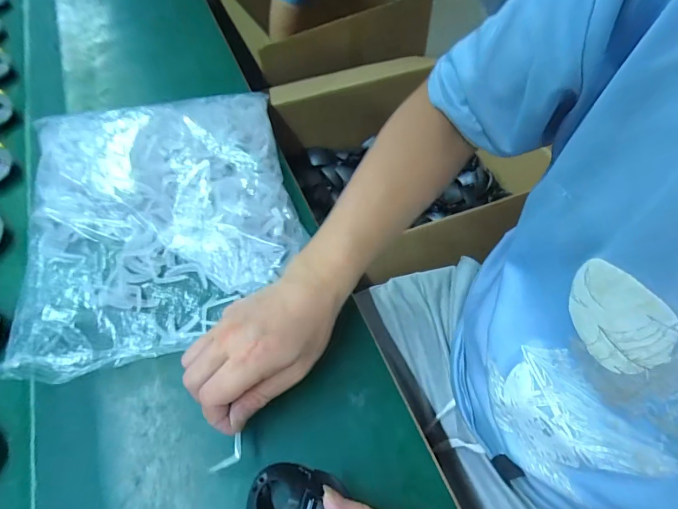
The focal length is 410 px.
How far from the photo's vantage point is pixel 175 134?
1.642ft

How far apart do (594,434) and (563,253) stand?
0.431 ft

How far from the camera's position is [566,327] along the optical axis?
30.1 centimetres

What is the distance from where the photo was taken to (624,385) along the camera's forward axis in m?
0.261

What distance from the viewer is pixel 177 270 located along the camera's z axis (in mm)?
429

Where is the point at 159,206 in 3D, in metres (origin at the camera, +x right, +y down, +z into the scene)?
(-0.200, -0.054, 0.457)

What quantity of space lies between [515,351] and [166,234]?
0.359 meters

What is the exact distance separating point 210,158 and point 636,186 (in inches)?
16.29

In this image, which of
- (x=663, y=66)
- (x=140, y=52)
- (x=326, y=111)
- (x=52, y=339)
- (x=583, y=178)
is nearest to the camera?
(x=663, y=66)

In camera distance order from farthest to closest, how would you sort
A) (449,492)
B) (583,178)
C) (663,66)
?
1. (449,492)
2. (583,178)
3. (663,66)

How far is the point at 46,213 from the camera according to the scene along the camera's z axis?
456 millimetres

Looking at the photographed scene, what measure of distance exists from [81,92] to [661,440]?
0.799 meters

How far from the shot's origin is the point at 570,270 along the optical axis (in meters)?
0.285

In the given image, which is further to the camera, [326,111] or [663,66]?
[326,111]

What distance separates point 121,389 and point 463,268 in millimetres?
397

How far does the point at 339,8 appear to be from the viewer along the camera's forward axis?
4.035ft

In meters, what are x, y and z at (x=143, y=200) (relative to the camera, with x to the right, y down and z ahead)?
(-0.218, -0.060, 0.456)

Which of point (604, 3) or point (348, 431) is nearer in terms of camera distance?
point (604, 3)

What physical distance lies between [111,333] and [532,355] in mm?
369

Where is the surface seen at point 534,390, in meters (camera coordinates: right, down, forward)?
(0.156, 0.109, 0.320)

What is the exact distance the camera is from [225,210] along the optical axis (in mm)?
425

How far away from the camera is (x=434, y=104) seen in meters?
0.358

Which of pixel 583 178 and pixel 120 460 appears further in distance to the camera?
pixel 120 460
